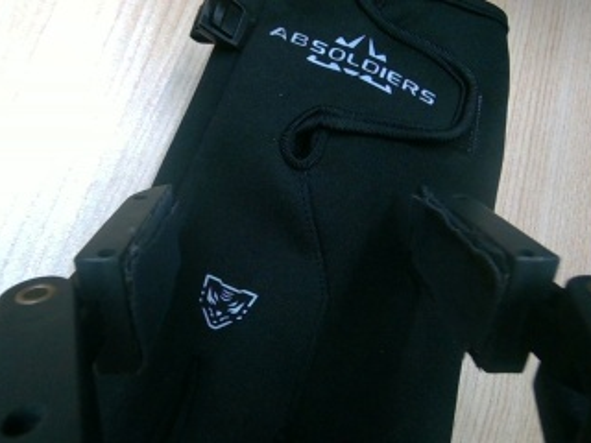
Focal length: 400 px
Q1. What is the range offset of the point at (113,43) behind the glove at (338,185), in m?
A1. 0.036

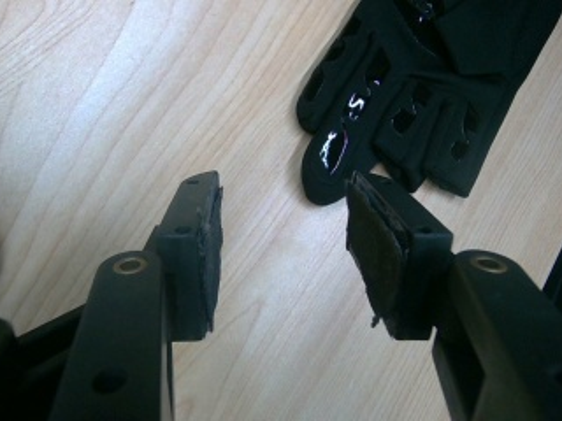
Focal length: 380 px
Q2. What is the range offset of the flat black glove at (406,97) behind the point at (74,90), in m?
A2. 0.030

